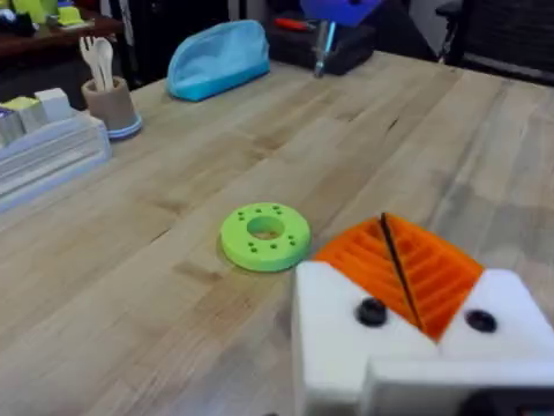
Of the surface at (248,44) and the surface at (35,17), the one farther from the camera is the surface at (35,17).
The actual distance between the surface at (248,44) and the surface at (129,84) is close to 223.6cm.
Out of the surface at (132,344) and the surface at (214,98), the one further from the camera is the surface at (214,98).
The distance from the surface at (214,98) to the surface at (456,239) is 45.7cm.
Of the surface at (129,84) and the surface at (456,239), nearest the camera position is the surface at (456,239).
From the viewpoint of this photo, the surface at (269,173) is 53.1cm away.
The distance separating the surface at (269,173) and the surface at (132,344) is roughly 27.3cm.
